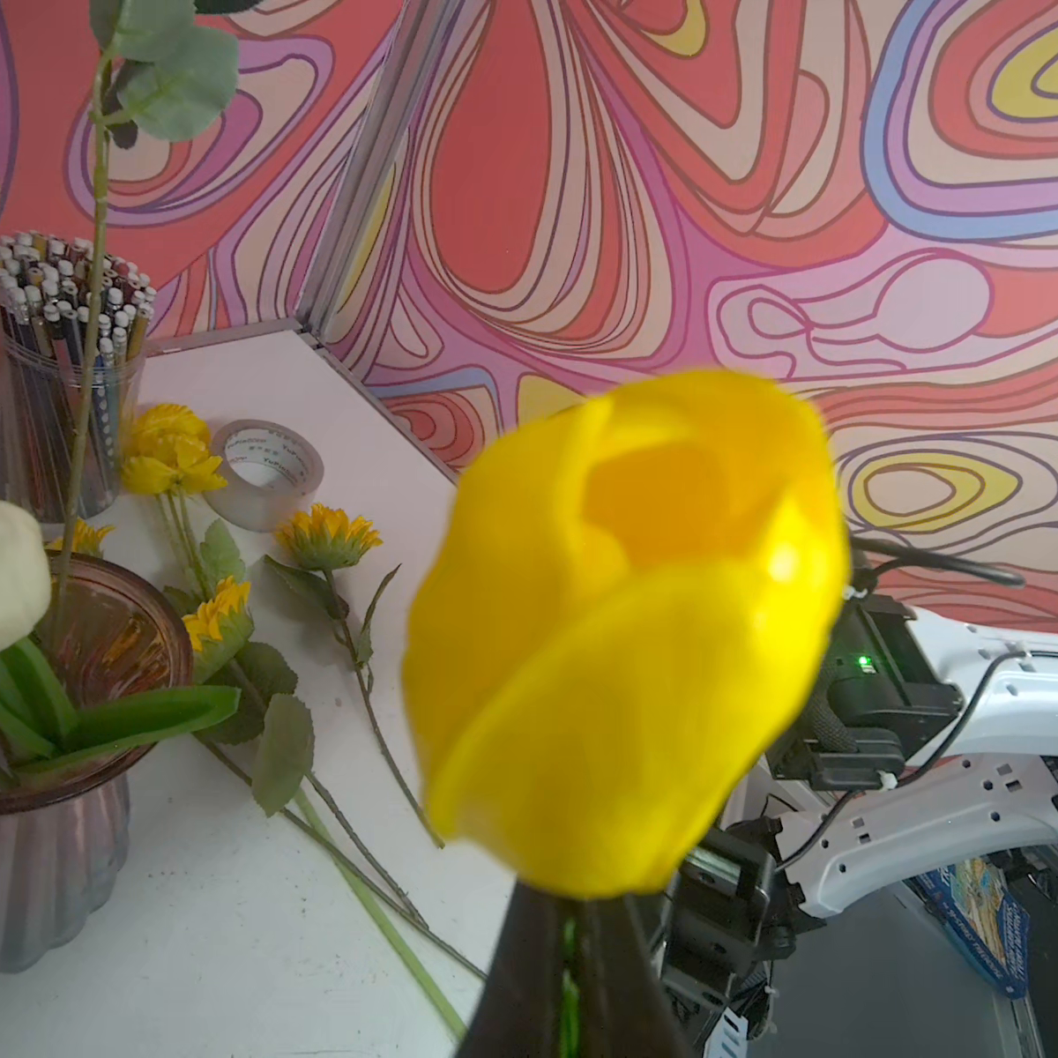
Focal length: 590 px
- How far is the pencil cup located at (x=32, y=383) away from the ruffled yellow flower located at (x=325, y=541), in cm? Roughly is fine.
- Roughly 22 cm
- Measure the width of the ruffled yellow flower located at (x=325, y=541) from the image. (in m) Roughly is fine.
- Roughly 0.07 m
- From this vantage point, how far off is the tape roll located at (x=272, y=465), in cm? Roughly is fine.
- Roughly 61 cm
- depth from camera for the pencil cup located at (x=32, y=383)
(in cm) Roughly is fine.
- Roughly 39 cm
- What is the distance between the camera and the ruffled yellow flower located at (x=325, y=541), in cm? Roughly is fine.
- Roughly 53 cm
